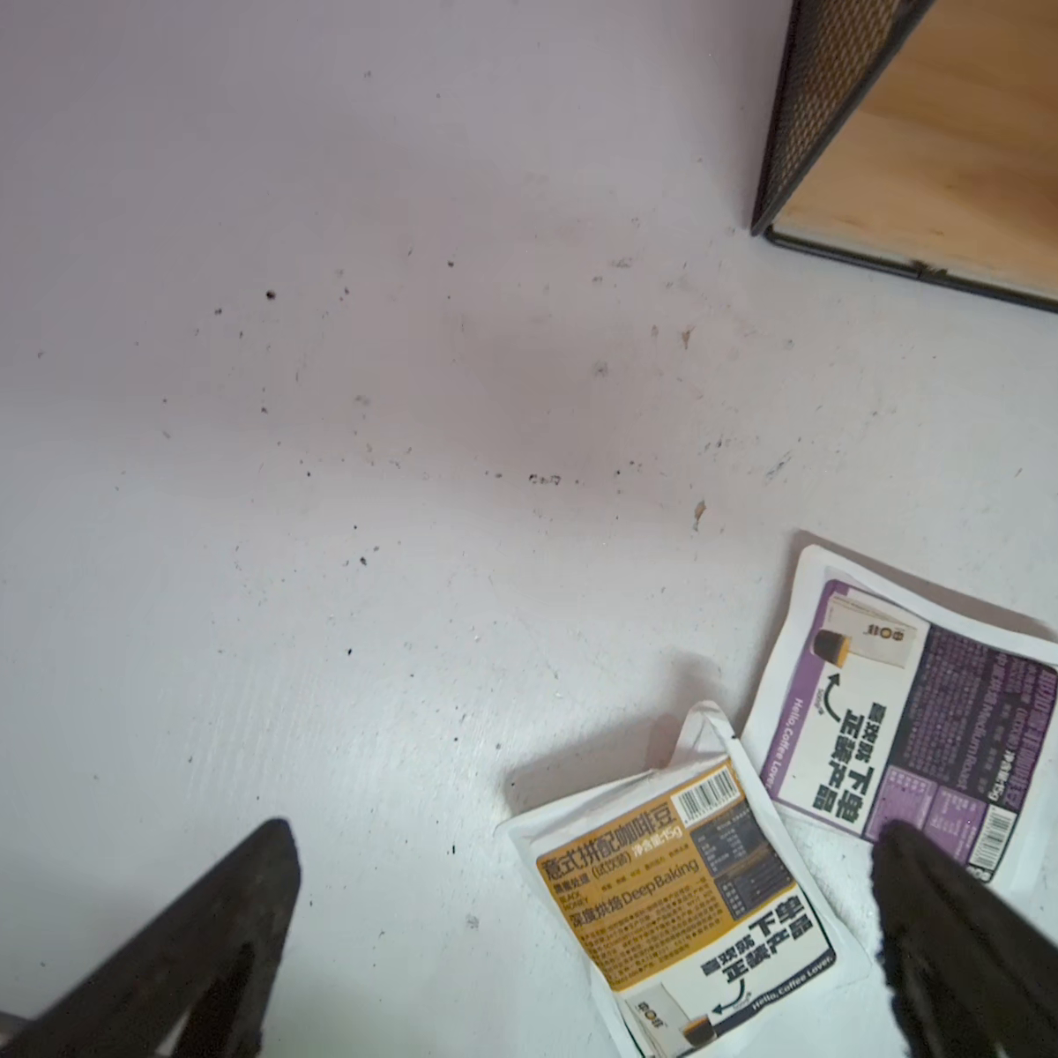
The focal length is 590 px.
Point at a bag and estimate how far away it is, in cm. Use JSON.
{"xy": [662, 861], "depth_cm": 20.9}
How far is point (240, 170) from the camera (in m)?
0.217
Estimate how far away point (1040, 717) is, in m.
0.219
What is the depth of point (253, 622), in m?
0.217
